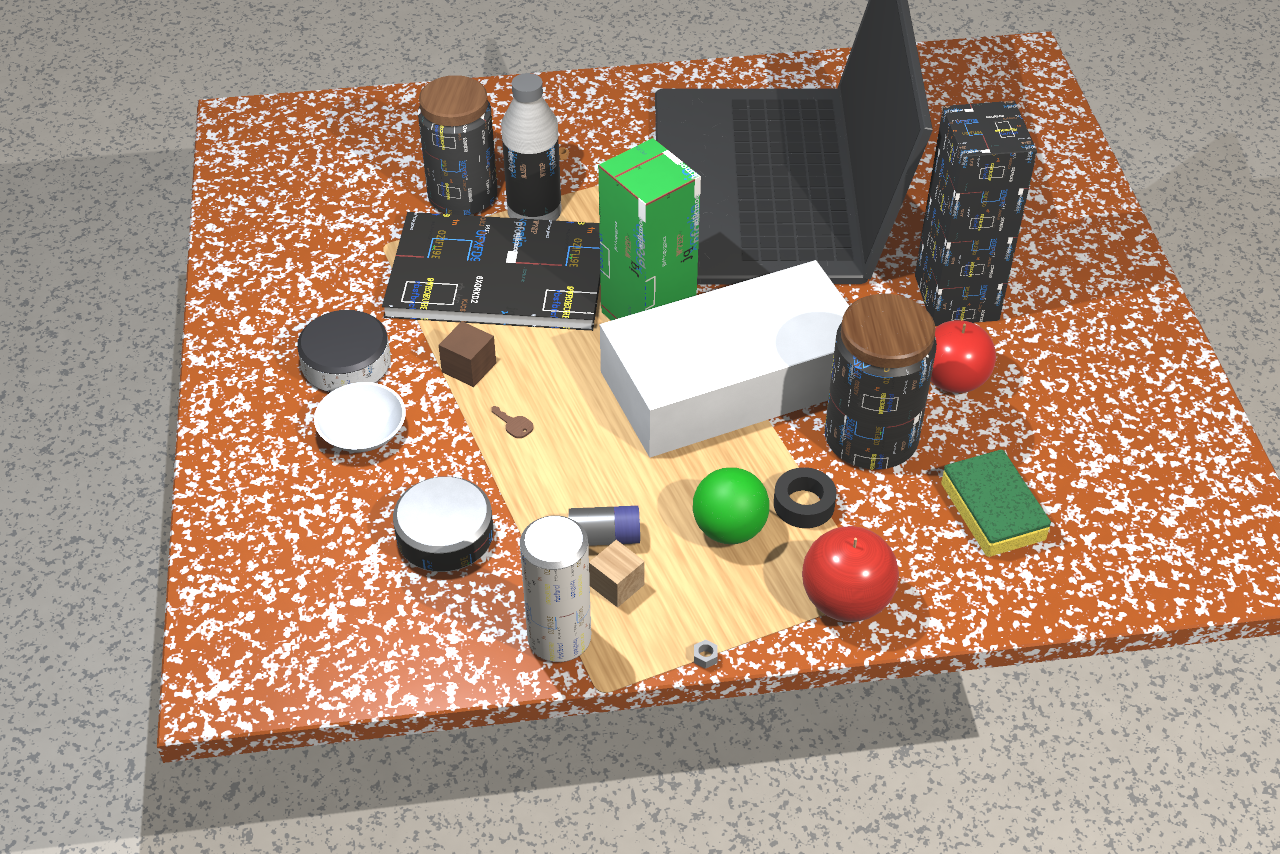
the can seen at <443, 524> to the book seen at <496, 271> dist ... 0.34 metres
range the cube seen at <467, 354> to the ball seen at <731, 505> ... 0.31 metres
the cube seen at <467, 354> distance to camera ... 1.58 metres
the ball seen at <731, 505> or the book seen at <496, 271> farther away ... The book
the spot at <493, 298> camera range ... 1.66 metres
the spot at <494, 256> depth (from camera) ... 1.70 metres
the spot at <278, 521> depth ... 1.50 metres
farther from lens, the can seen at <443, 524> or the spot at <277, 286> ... The spot at <277, 286>
